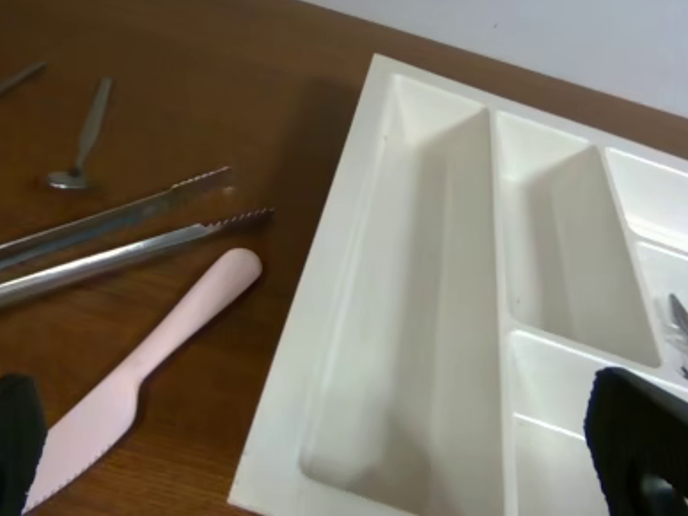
Q: What is the pink knife's position relative to the fingertips, in the tool frame?
A: left 8.8 cm; down 10.6 cm; forward 9.0 cm
